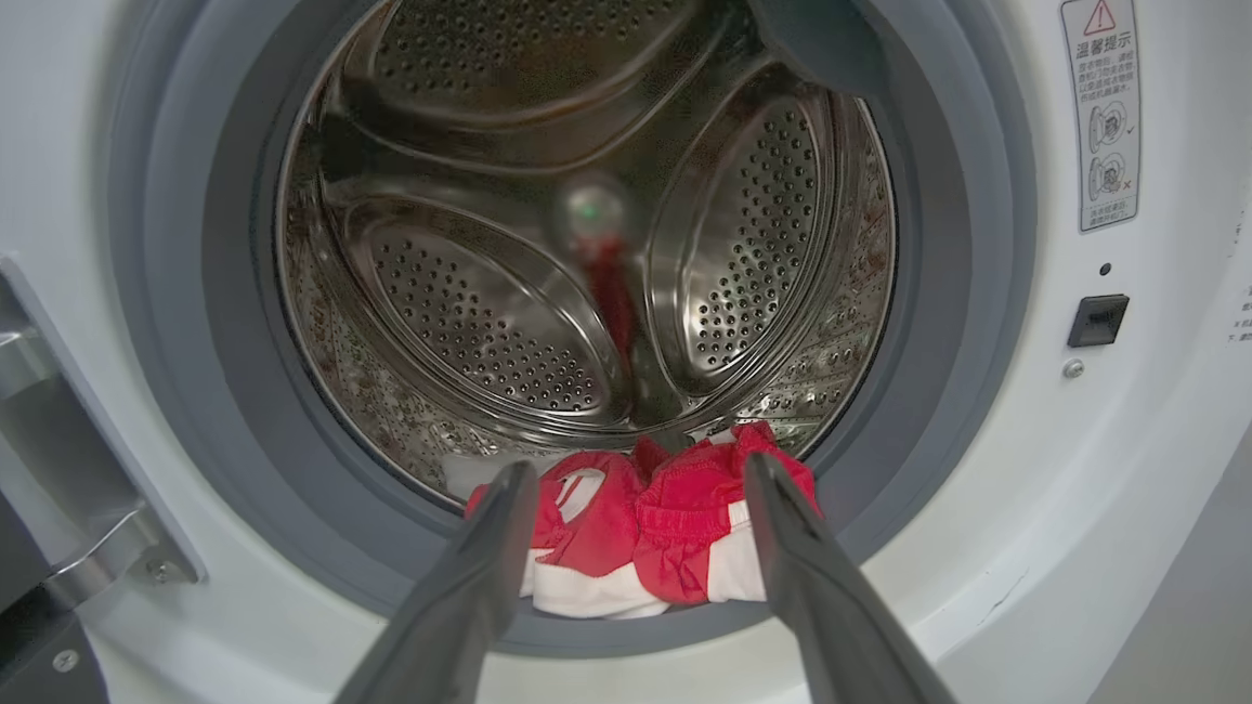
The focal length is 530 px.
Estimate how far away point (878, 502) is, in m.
0.235
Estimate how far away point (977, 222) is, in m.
0.180
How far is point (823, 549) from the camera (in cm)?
7.7
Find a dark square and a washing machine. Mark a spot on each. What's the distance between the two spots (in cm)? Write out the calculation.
Dark square: at (1101, 310), depth ≈ 20.1 cm
Washing machine: at (956, 218), depth ≈ 18.5 cm
Gap across the image ≈ 7.4 cm
Depth gap = 20.1 - 18.5 = 1.6 cm
Total distance = sqrt(gap across the image^2 + depth gap^2) = sqrt(7.4^2 + 1.6^2) = 7.6 cm
